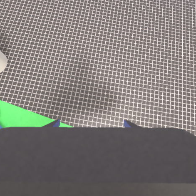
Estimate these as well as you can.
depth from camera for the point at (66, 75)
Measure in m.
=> It's about 0.218 m away.
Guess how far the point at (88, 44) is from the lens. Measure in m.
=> That's 0.234 m.
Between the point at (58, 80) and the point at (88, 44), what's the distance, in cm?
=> About 11.4 cm, straight-line.
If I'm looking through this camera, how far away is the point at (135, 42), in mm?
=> Its depth is about 250 mm.
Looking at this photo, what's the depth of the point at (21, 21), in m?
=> 0.223 m.
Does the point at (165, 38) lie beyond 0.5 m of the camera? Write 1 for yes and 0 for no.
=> 0
